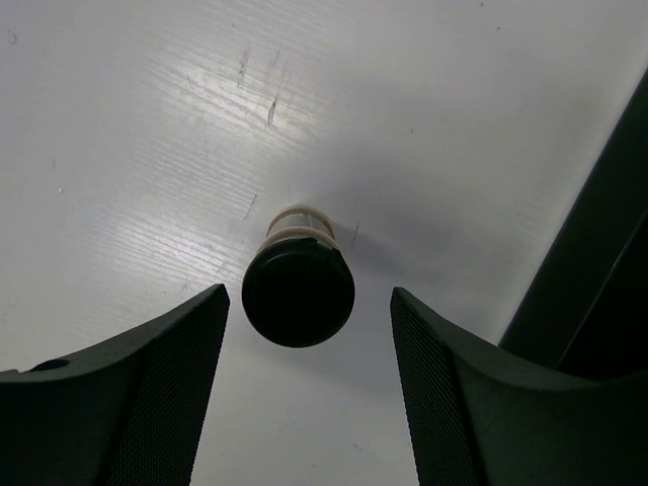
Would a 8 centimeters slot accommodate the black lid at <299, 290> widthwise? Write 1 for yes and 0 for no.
1
